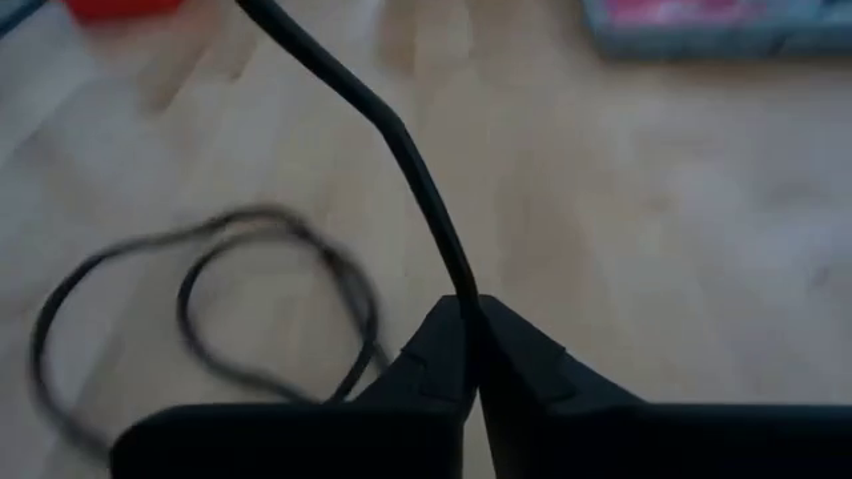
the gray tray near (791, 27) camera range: 27.8 cm
